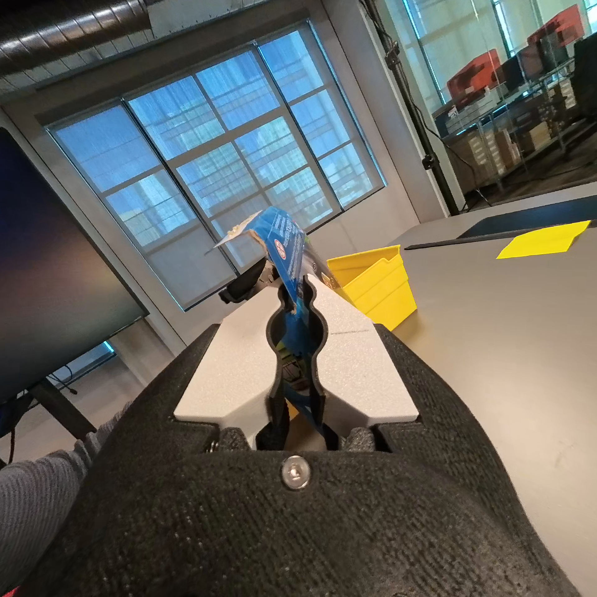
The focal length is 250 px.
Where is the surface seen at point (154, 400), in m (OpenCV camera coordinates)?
(-0.039, 0.028, 0.068)

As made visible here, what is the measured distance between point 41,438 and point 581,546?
349.8 cm

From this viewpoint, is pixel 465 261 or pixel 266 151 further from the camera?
pixel 266 151

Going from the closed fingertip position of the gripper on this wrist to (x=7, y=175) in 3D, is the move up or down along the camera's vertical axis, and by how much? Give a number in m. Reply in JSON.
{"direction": "up", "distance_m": 0.509}

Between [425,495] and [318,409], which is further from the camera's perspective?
[318,409]

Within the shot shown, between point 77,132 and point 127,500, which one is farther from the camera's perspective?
point 77,132

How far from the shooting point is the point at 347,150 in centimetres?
318.6

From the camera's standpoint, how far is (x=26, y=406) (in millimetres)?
1209

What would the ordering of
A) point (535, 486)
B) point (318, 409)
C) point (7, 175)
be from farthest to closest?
point (7, 175) → point (535, 486) → point (318, 409)

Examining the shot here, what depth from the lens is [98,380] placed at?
2.425m

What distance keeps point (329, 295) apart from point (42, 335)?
5.131ft

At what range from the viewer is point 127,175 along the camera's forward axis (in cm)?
252.0

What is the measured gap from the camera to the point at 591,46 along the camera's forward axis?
2116 millimetres

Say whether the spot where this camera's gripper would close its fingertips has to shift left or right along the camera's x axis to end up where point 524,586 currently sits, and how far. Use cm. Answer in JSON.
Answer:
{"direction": "right", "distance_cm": 3.4}

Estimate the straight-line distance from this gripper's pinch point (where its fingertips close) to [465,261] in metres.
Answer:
0.402

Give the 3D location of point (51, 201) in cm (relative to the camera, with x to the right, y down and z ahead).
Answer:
(-110.6, -43.4, 112.3)

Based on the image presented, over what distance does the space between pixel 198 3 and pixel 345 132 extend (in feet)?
6.106

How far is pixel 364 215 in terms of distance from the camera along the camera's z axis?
3.214 meters

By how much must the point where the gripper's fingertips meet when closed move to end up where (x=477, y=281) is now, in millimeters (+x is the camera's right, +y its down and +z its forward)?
(256, -11, 206)

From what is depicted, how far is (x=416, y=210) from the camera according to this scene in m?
3.383

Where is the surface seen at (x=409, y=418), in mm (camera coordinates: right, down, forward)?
(28, 31, 64)

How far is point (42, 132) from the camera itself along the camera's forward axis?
88.30 inches

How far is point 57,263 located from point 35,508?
4.120 feet

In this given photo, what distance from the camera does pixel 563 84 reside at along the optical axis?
3.080 m

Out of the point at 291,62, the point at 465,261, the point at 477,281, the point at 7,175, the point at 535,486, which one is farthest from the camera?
the point at 291,62

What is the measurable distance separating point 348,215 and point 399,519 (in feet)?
11.003

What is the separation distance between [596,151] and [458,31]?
256.8 centimetres
